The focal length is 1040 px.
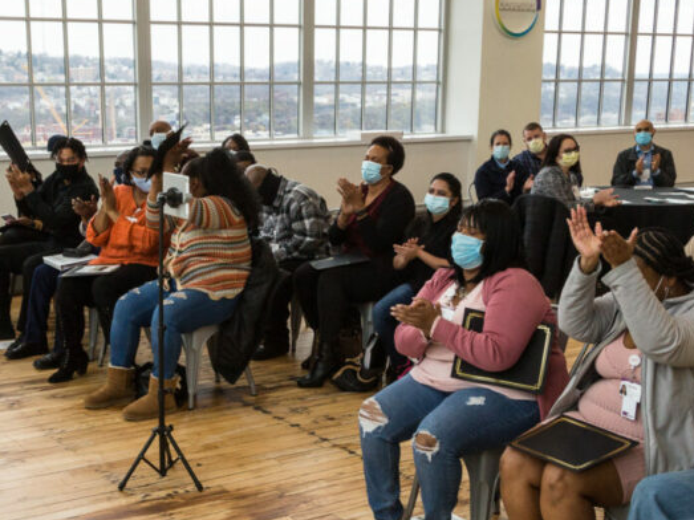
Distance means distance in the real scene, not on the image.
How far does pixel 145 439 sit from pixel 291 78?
18.5 feet

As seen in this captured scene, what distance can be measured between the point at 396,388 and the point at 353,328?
7.94 ft

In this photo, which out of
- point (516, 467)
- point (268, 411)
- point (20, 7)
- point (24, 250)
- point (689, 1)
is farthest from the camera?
point (689, 1)

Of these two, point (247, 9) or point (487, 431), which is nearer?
point (487, 431)

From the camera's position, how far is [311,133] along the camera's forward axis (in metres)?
9.87

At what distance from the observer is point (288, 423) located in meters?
5.04

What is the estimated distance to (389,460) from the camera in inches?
136

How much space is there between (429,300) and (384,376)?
2.11 metres

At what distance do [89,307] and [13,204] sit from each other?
2.32 meters

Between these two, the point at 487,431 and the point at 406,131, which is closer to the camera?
the point at 487,431

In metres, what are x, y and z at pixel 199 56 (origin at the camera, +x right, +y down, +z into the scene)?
(-1.28, -1.74, 9.05)

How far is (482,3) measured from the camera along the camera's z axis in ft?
33.8

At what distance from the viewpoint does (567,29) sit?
38.0ft

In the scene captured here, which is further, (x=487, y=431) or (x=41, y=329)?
(x=41, y=329)

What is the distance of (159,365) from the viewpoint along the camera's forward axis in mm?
4558

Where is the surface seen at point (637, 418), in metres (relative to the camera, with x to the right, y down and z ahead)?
(0.82, 0.45, 3.02)

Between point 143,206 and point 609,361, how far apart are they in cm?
341

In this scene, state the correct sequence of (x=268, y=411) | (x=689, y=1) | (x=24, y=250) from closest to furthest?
(x=268, y=411) → (x=24, y=250) → (x=689, y=1)

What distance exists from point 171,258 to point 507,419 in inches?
95.2

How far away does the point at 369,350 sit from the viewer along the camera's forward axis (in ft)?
18.3

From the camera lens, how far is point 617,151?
39.7 feet

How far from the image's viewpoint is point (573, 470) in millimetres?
2865

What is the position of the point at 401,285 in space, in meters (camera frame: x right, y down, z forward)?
(0.28, 0.14, 5.63)
